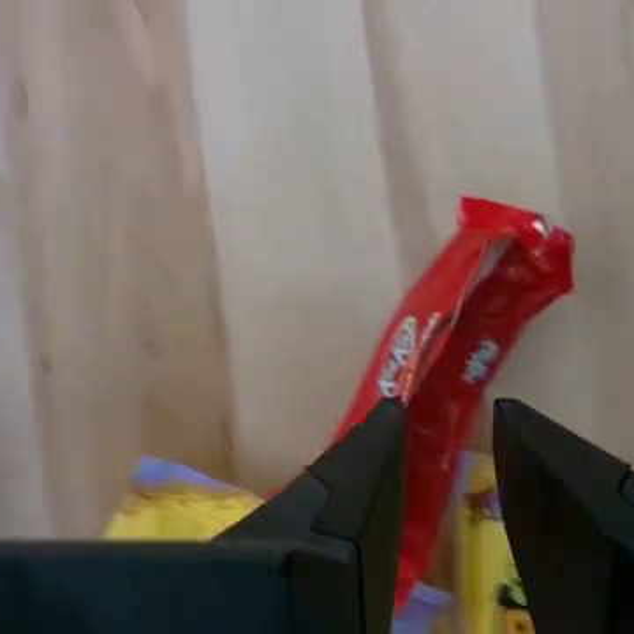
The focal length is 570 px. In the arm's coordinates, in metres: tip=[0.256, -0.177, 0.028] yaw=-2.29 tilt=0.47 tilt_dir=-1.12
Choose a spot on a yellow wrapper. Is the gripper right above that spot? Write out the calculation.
Yellow wrapper: pixel (490, 589)
Spot straight below the gripper: (441, 418)
Error right in the picture ≈ 0.014 m
Error up in the picture ≈ -0.038 m
Picture right, in the arm's axes = (cos(yaw), sin(yaw)) = (cos(-2.29), sin(-2.29)) = (-0.659, -0.752)
Picture up, in the arm's axes = (-sin(yaw), cos(yaw)) = (0.752, -0.659)
Move = error right × picture right + error up × picture up = 0.014 × (-0.659, -0.752) + (-0.038) × (0.752, -0.659) = (-0.038, 0.015) m
Goal = tip + move = (0.256, -0.177) + (-0.038, 0.015) = (0.218, -0.162) m
Distance to move = √((-0.038)² + 0.015²) = 0.041 m
Lined up (within 0.02 m)? 0.041 ≥ 0.02, so no
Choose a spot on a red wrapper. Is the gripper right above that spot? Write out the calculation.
Red wrapper: pixel (497, 273)
Spot straight below the gripper: (441, 418)
Error right in the picture ≈ 0.012 m
Error up in the picture ≈ 0.030 m
Picture right, in the arm's axes = (cos(yaw), sin(yaw)) = (cos(-2.29), sin(-2.29)) = (-0.659, -0.752)
Picture up, in the arm's axes = (-sin(yaw), cos(yaw)) = (0.752, -0.659)
Move = error right × picture right + error up × picture up = 0.012 × (-0.659, -0.752) + 0.030 × (0.752, -0.659) = (0.015, -0.029) m
Goal = tip + move = (0.256, -0.177) + (0.015, -0.029) = (0.271, -0.206) m
Distance to move = √(0.015² + (-0.029)²) = 0.033 m
Lined up (within 0.02 m)? 0.033 ≥ 0.02, so no
